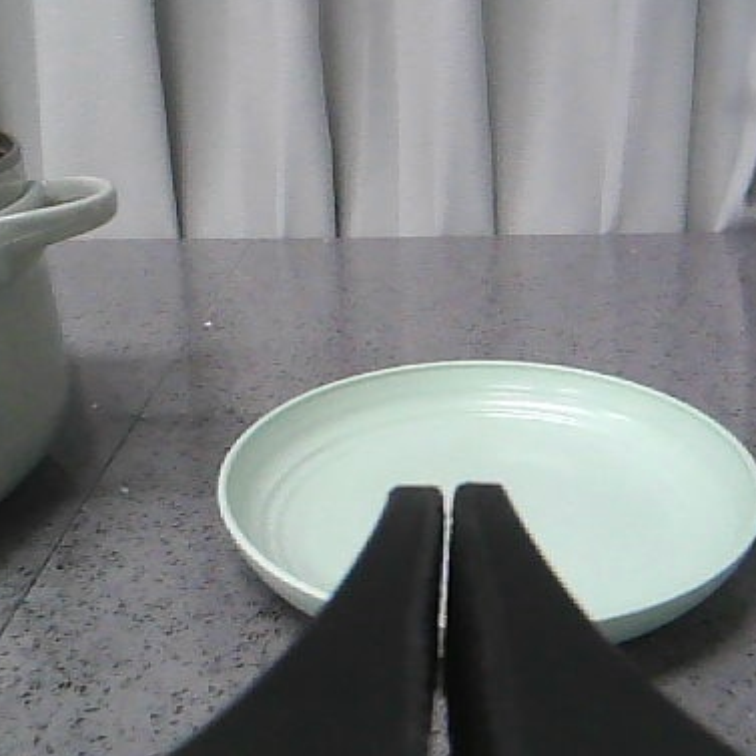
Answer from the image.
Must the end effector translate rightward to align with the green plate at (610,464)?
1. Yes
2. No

1.

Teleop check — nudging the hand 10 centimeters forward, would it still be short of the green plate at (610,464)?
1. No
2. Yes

2.

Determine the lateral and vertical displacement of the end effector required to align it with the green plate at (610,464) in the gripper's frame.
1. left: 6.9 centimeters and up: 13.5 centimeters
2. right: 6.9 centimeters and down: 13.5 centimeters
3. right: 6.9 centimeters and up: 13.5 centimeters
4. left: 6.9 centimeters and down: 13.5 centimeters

2.

